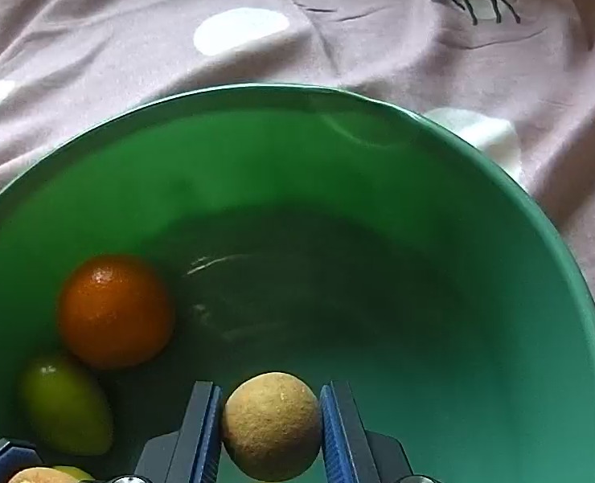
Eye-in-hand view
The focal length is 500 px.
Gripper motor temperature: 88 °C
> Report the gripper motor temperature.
88 °C
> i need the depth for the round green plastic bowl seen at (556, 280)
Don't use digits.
twelve centimetres
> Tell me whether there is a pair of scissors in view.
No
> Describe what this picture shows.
A gripper holds a round tan fruit over a green tub containing an orange fruit and a green oval fruit, set on a patterned cloth.
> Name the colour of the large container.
Green
